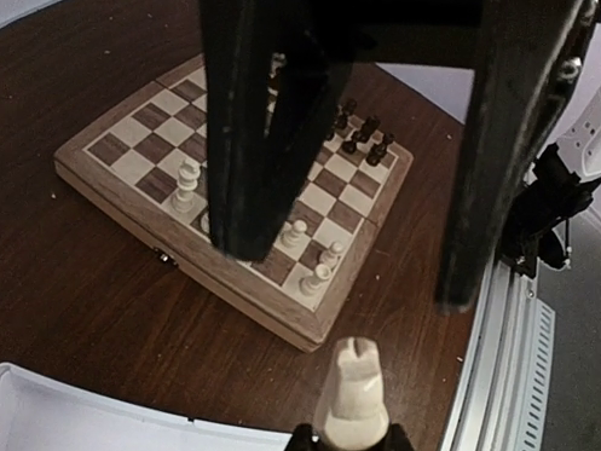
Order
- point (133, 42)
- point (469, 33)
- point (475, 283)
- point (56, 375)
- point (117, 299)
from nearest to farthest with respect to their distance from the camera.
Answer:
point (475, 283) → point (469, 33) → point (56, 375) → point (117, 299) → point (133, 42)

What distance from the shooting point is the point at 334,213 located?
1.274ft

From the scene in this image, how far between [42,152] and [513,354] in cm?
53.3

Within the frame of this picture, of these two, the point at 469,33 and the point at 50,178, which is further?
the point at 50,178

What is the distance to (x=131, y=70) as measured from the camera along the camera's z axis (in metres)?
0.441

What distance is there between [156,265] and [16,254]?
0.124m

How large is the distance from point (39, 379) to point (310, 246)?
24.3 cm

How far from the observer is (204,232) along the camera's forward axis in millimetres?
330

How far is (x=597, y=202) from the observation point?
64.4cm

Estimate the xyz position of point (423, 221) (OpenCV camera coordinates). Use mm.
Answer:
(145, -5, 466)

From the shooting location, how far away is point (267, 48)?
81 millimetres

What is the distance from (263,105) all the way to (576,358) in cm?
53.7

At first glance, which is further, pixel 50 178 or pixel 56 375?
pixel 50 178

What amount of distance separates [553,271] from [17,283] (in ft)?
2.083

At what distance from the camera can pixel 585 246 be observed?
1.905 ft

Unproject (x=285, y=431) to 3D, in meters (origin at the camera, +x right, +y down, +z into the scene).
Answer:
(-0.014, 0.156, 0.285)

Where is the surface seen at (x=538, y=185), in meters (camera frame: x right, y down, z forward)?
(0.314, -0.055, 0.473)

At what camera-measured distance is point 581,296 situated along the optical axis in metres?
0.498

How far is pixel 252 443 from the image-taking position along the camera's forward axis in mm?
268

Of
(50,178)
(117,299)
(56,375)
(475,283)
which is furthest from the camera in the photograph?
(50,178)

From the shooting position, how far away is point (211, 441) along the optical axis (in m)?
0.259

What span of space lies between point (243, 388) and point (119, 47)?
16.90 inches

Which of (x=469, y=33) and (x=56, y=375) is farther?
(x=56, y=375)
